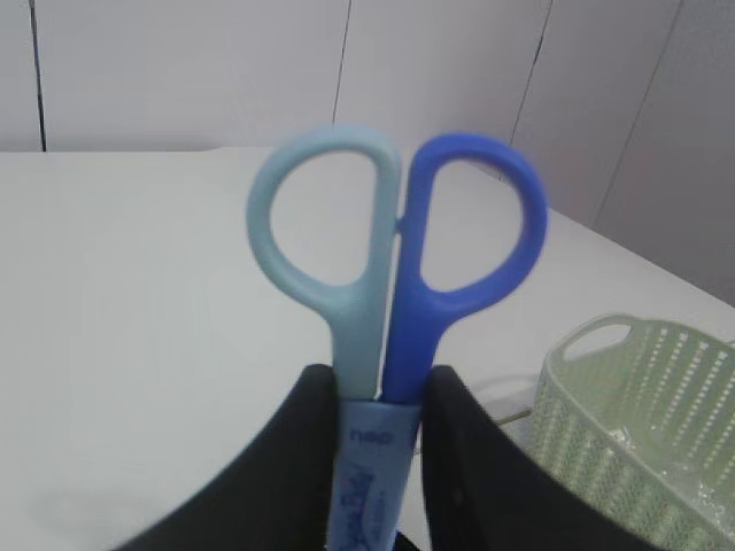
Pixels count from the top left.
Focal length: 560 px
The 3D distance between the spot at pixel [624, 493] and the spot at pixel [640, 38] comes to 111 cm.
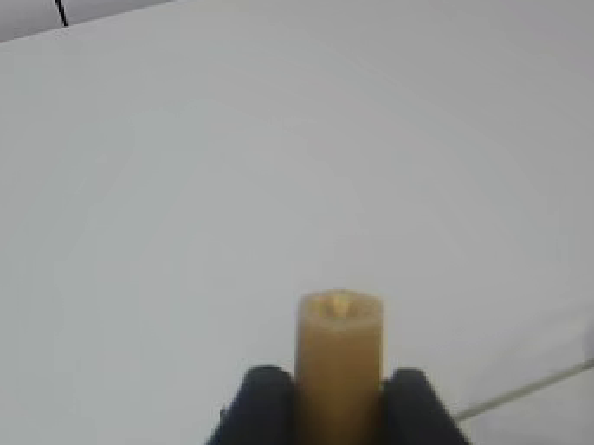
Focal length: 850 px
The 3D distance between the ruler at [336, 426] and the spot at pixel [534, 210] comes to 46 cm.
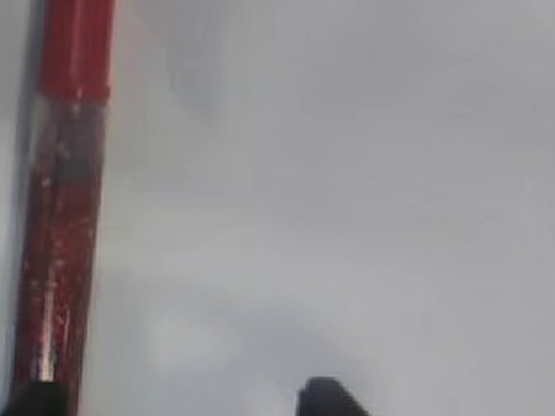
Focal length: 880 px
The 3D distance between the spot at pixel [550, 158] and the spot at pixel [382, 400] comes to 6 cm.
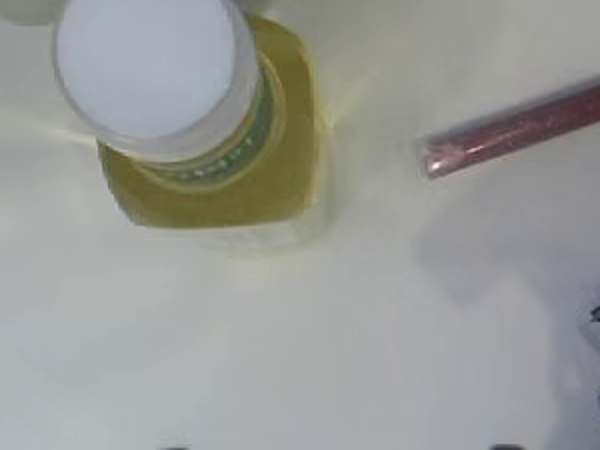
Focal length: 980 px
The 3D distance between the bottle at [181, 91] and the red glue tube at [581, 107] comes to 23 cm.
